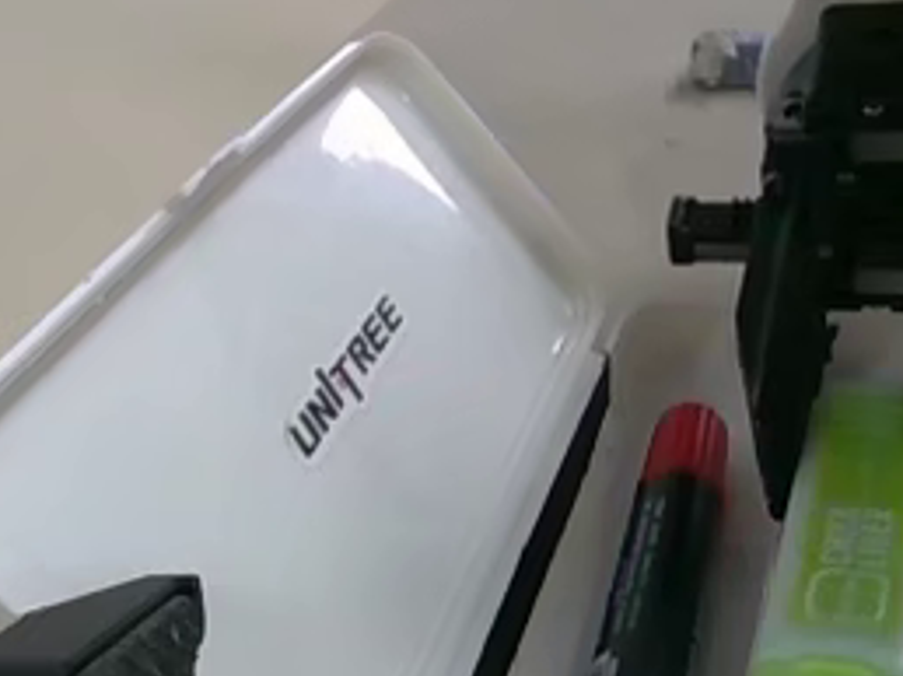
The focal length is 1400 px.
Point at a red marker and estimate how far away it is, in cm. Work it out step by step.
Position in the image: (631, 639)
Endpoints: (603, 633), (692, 655)
Apparent size = sqrt((692 - 603)**2 + (655 - 633)**2) = 92 px
Physical size ~ 1.6 cm
Depth = focal length * physical size / apparent size = 1400 * 1.6 / 92 = 24.3 cm
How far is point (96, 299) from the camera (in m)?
0.221
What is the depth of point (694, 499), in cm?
28.0
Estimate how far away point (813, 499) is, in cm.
24.3
